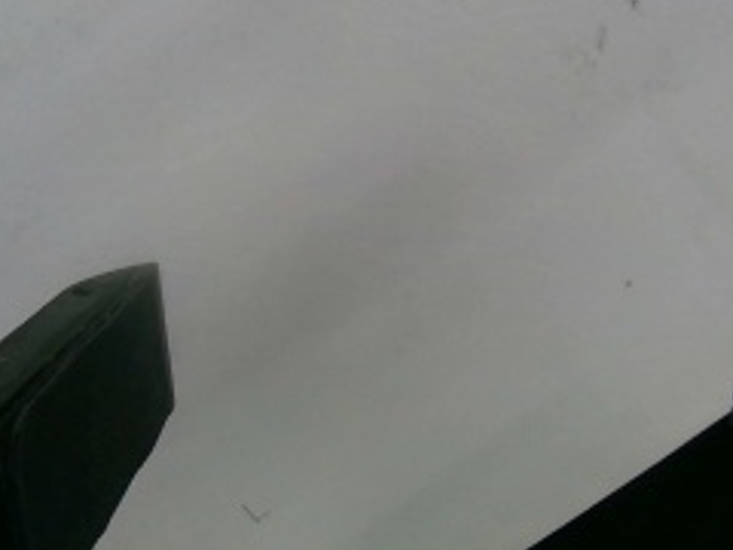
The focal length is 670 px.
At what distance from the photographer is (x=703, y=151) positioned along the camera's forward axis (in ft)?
0.617

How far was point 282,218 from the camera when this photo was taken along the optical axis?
18.8 cm

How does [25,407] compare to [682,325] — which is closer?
[25,407]

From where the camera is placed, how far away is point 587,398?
20.2cm

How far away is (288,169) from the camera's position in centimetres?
18.5

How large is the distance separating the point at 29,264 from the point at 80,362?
0.130m

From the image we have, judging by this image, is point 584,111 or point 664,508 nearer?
point 584,111

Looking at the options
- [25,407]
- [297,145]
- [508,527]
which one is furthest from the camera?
[508,527]

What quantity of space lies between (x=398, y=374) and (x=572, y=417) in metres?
0.056

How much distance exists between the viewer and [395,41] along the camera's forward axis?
179mm

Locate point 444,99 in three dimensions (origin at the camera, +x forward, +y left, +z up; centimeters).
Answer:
(18.3, -2.2, 4.9)

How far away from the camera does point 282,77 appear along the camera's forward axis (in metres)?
0.180

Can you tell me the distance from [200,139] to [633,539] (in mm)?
182

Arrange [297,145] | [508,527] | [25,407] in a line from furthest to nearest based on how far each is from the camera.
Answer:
[508,527] → [297,145] → [25,407]

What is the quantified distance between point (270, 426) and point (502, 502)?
0.076m

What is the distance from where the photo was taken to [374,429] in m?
0.201

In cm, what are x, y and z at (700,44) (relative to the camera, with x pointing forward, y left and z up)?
(18.2, -9.5, 6.5)

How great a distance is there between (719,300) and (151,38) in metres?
0.180

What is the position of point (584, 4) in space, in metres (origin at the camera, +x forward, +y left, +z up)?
(0.179, -0.061, 0.075)

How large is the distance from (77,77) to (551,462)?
6.96 inches

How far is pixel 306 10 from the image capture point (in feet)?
0.581

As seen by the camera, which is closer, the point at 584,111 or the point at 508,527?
the point at 584,111

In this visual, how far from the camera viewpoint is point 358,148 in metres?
0.185
